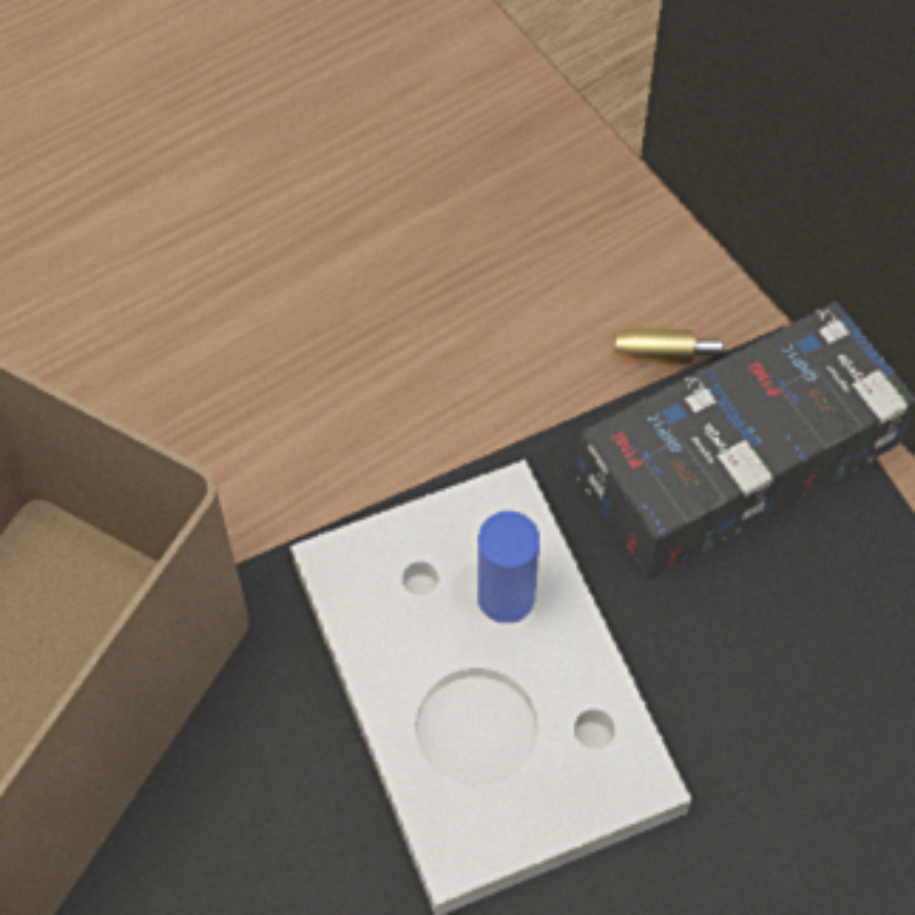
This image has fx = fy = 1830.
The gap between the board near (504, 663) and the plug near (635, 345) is 58mm.
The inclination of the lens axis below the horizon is 62 deg.
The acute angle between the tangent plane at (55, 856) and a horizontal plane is 90 deg.
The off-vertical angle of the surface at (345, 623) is 89 deg.
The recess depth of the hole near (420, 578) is 11mm.
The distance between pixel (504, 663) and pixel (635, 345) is 131mm.
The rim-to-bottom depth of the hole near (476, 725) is 8mm.
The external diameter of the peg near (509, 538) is 19mm.
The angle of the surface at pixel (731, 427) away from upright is 90 deg.
